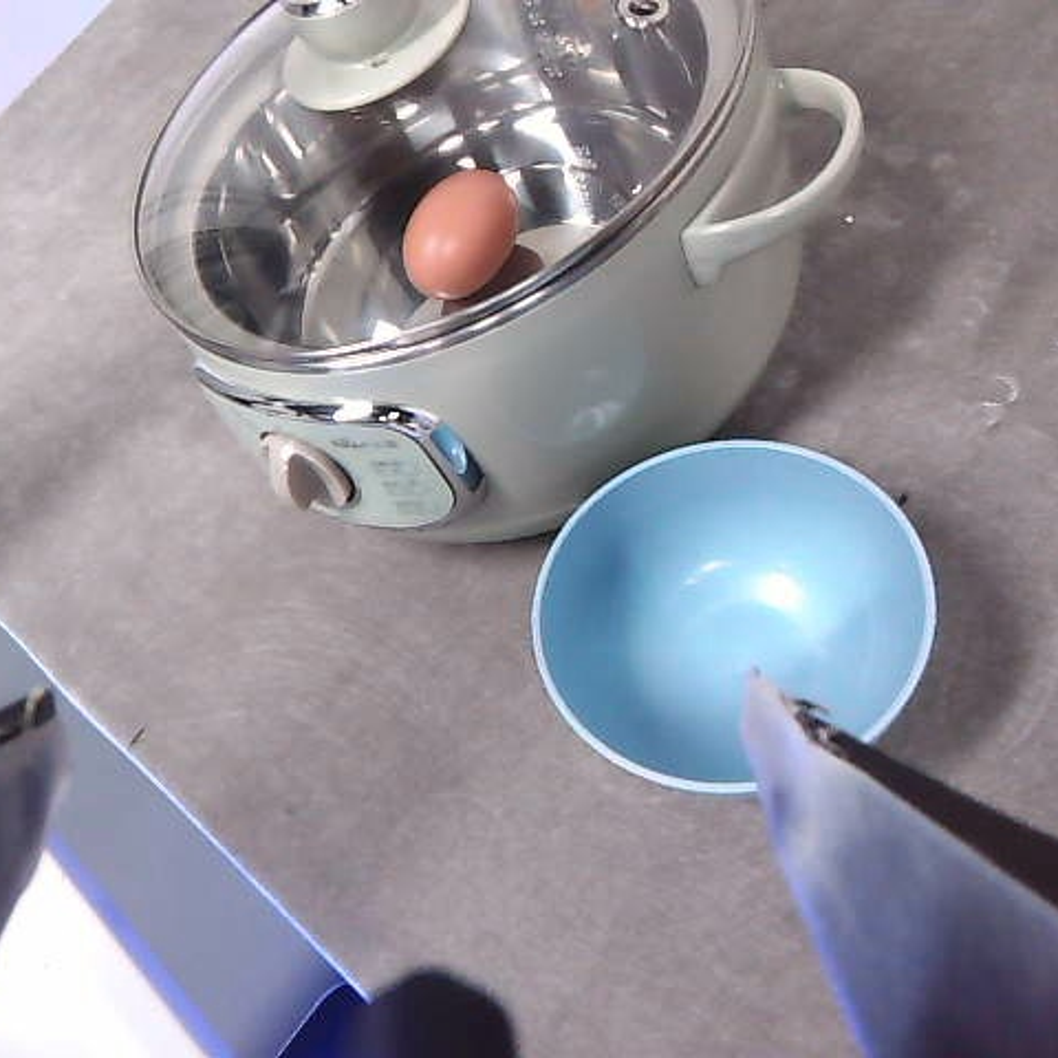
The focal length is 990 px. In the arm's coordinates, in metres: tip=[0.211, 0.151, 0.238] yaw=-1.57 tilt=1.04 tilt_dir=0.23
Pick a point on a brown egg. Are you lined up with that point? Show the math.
Brown egg: at (463, 225)
Where the gripper would land, going straight down: (665, 1021)
Offset right in the picture ~ -0.028 m
Offset up in the picture ~ 0.276 m
Picture right, in the arm's axes = (cos(yaw), sin(yaw)) = (cos(-1.57), sin(-1.57)) = (0.001, -1.000)
Picture up, in the arm's axes = (-sin(yaw), cos(yaw)) = (1.000, 0.001)
Move = offset right * picture right + offset up * picture up = -0.028 * (0.001, -1.000) + 0.276 * (1.000, 0.001) = (0.276, 0.028) m
New position = tip + move = (0.211, 0.151) + (0.276, 0.028) = (0.487, 0.179) m
Distance to move = sqrt(0.276**2 + 0.028**2) = 0.277 m
Lined up (within 0.02 m)? 0.277 >= 0.02, so no
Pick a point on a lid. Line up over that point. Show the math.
Lid: at (276, 199)
Where the gripper would land, going straight down: (665, 1021)
Offset right in the picture ~ -0.115 m
Offset up in the picture ~ 0.328 m
Picture right, in the arm's axes = (cos(yaw), sin(yaw)) = (cos(-1.57), sin(-1.57)) = (0.001, -1.000)
Picture up, in the arm's axes = (-sin(yaw), cos(yaw)) = (1.000, 0.001)
Move = offset right * picture right + offset up * picture up = -0.115 * (0.001, -1.000) + 0.328 * (1.000, 0.001) = (0.328, 0.115) m
New position = tip + move = (0.211, 0.151) + (0.328, 0.115) = (0.539, 0.266) m
Distance to move = sqrt(0.328**2 + 0.115**2) = 0.348 m
Already lined up (within 0.02 m)? 0.348 >= 0.02, so no
